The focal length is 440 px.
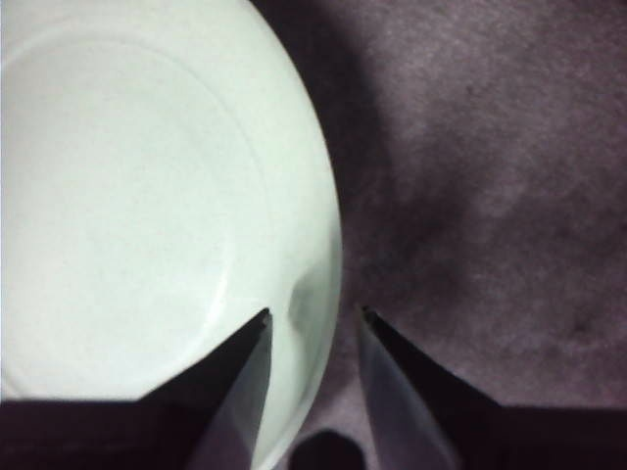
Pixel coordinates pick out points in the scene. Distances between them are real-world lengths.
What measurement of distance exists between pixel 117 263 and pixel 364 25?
0.375 ft

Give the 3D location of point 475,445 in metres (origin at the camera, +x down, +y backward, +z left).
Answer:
(0.030, -0.063, -0.022)

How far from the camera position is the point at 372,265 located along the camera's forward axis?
0.136 m

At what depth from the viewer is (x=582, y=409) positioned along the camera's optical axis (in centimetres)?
6.0

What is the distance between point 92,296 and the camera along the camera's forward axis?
0.161m

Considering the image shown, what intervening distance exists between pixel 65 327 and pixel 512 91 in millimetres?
173

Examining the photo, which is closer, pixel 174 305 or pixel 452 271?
pixel 452 271

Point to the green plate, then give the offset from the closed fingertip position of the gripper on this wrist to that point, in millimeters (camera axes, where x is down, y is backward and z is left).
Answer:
(128, 196), offset (-39, -19, 66)

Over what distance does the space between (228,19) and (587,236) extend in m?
0.112

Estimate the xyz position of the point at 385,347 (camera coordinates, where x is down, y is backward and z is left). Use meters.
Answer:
(0.027, -0.104, -0.015)

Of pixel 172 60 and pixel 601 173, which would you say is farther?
pixel 172 60

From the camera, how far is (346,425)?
144 millimetres

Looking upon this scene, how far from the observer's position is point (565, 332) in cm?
12.2

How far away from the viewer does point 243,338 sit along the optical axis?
4.21 inches

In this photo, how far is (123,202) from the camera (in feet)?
0.506

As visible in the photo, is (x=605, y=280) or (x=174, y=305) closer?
(x=605, y=280)

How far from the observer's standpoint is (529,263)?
0.404 ft

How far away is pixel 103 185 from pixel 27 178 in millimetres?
34
